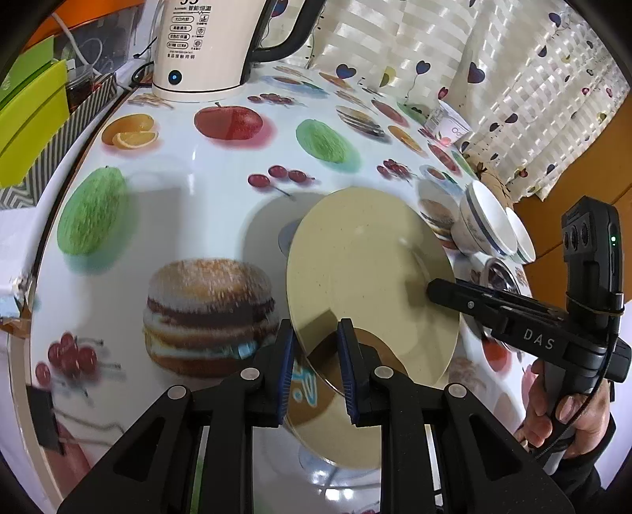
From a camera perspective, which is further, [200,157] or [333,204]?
[200,157]

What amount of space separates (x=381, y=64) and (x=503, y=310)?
574 millimetres

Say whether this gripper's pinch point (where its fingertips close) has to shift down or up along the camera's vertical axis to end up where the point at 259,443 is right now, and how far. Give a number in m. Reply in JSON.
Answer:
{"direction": "down", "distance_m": 0.081}

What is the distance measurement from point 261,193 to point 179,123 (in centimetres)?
14.0

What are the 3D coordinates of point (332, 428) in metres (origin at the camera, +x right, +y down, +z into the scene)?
(0.012, 0.103, 0.128)

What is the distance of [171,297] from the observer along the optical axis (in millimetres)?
143

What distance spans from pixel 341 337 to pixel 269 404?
0.049 metres

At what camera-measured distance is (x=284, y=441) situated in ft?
0.427

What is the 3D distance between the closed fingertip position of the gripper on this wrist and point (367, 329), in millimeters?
35

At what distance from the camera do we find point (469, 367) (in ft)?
0.712

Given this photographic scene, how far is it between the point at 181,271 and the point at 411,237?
17.7 centimetres

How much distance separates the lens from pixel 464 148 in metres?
0.566

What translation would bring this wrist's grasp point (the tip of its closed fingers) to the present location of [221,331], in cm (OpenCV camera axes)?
(-6.1, 0.8, 1.8)

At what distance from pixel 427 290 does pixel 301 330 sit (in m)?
0.111

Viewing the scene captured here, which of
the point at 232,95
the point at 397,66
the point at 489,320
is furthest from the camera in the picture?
the point at 397,66

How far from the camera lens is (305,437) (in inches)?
4.74

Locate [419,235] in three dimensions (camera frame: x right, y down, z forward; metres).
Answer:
(0.086, -0.024, 0.186)

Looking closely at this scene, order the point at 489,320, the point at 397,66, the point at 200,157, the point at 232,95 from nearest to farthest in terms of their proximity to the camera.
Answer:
the point at 489,320, the point at 200,157, the point at 232,95, the point at 397,66

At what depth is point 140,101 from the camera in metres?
0.201

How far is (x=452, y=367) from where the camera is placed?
0.208 metres

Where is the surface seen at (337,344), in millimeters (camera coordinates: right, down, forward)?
(12, 39, 116)

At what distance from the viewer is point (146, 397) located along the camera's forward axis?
10.9cm

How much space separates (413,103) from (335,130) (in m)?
0.430

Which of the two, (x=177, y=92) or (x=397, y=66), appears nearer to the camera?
(x=177, y=92)

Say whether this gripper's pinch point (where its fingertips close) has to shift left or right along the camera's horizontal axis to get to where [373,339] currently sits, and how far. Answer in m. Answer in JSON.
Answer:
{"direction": "right", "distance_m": 0.037}

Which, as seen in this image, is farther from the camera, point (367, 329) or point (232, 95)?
point (232, 95)

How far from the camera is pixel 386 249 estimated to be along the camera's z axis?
6.78 inches
